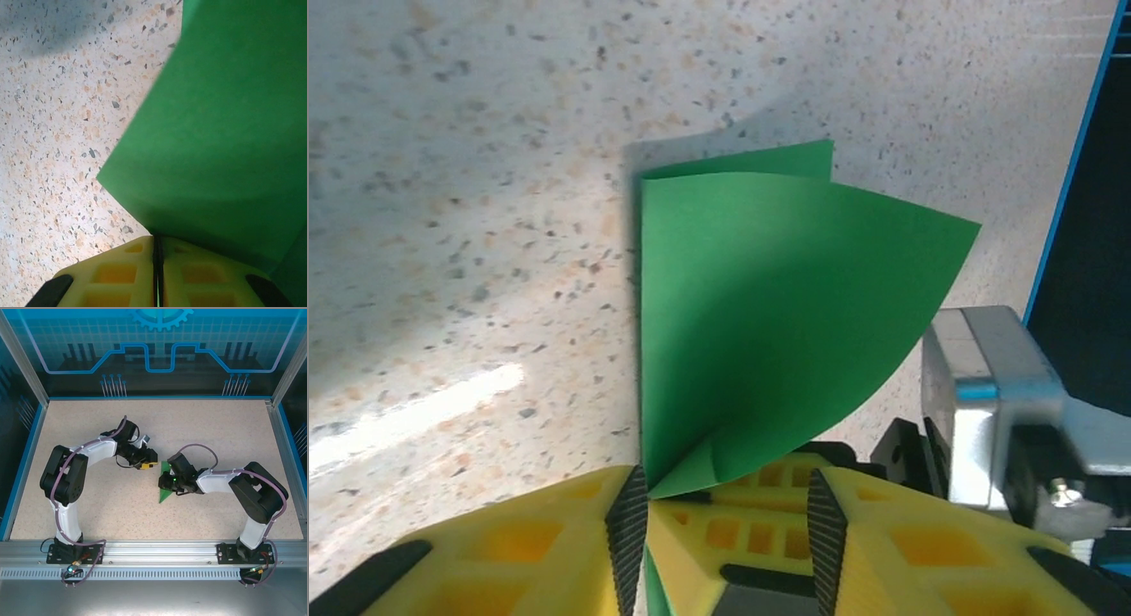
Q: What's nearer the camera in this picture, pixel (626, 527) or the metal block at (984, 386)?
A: It's pixel (626, 527).
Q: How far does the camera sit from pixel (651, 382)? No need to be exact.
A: Pixel (651, 382) sits about 15 cm away.
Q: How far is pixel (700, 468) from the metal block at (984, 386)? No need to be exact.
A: Close to 9 cm.
